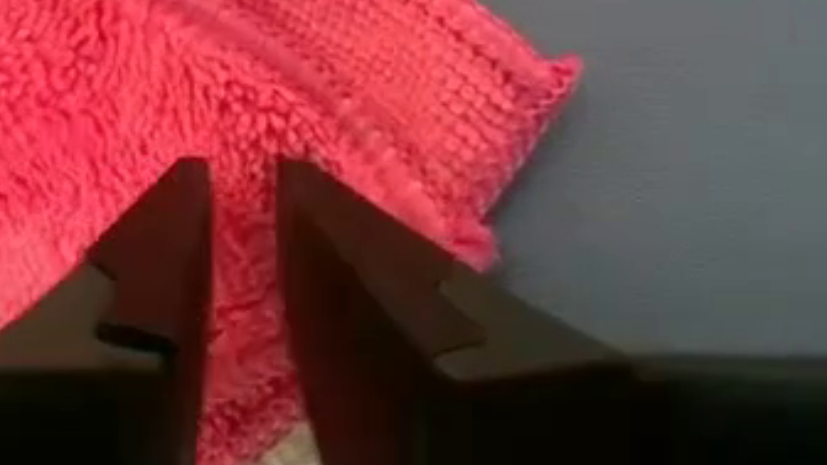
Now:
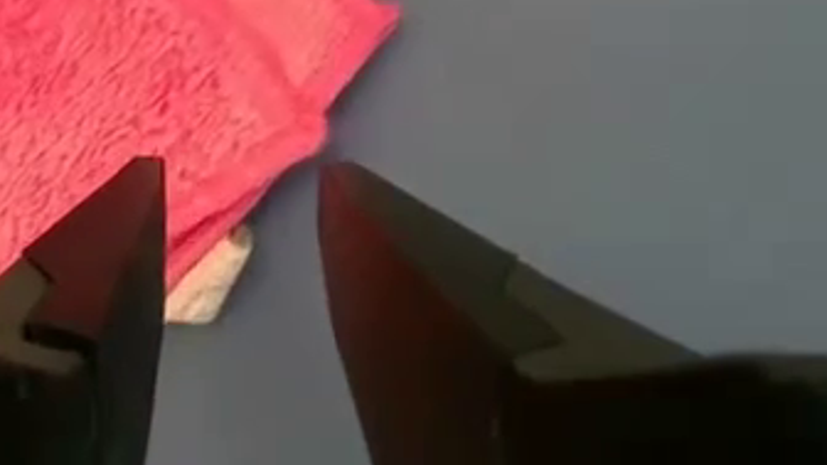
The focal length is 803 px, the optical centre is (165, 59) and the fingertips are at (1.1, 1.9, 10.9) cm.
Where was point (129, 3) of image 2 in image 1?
[199, 74]
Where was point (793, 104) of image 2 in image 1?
out of view
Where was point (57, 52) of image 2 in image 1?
[115, 135]
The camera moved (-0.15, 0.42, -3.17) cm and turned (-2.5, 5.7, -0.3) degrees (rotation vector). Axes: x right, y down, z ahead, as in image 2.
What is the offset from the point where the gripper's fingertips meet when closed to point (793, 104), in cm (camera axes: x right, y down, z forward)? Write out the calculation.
In image 1: out of view, so can't triangulate
Depth by eye ≈ 11.4 cm
Right of the camera ≈ 9.1 cm
Down from the camera ≈ 0.6 cm
Offset = (right, down, depth) - fingertips = (9.1, 0.6, 11.4) - (1.1, 1.9, 10.9) = (8.0, -1.3, 0.5) cm
Is that point where the fingertips would close? no
